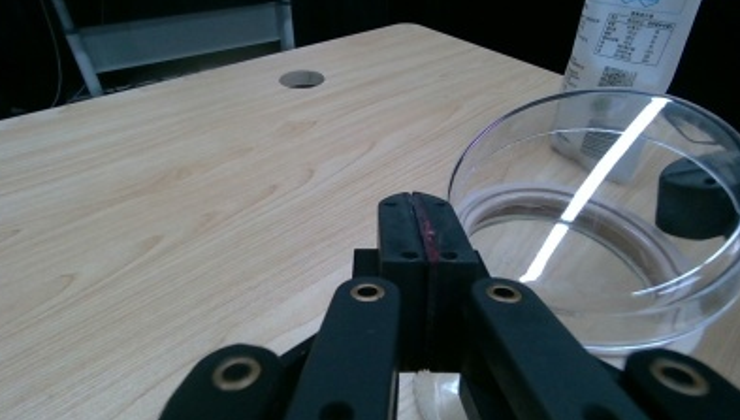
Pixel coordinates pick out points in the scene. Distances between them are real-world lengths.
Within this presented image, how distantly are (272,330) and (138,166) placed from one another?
0.632 ft

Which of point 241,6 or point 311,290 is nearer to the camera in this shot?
point 311,290

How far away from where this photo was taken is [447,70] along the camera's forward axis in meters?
0.479

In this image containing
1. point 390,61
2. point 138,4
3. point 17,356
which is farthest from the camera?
point 138,4

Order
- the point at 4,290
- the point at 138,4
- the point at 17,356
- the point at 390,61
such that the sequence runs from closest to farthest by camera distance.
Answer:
the point at 17,356 → the point at 4,290 → the point at 390,61 → the point at 138,4

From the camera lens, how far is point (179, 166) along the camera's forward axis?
0.319m

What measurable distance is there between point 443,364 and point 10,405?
0.207 metres

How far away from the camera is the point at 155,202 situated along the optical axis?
0.286m

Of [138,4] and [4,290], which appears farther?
[138,4]

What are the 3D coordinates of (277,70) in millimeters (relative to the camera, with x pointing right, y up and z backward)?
(-105, 159, -464)

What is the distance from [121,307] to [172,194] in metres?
0.097

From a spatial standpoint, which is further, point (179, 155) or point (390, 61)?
point (390, 61)

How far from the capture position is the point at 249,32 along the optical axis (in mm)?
1595

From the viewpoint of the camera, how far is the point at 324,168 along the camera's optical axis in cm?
32.3

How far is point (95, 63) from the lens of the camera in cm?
135.2

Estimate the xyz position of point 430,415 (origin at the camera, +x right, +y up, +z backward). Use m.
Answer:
(0.026, -0.090, -0.179)

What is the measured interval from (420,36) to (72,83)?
56.37 inches

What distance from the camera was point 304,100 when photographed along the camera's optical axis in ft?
1.344

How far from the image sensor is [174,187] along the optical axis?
29.8cm

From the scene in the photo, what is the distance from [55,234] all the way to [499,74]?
45.0 cm

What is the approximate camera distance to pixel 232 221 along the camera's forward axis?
273 millimetres

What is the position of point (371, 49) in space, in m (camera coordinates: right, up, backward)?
(0.002, 0.207, -0.525)

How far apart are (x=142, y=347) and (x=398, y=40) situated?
1.590 feet
